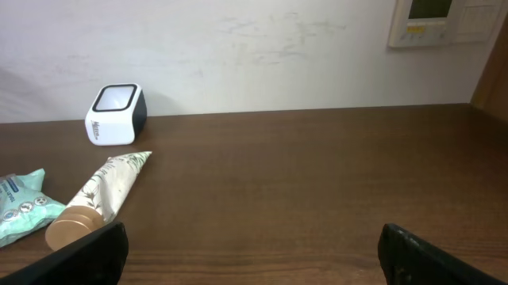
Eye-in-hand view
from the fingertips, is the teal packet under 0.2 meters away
No
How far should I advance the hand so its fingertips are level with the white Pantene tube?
It's 0.165 meters.
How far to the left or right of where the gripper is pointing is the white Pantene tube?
Maybe 0.186 meters left.
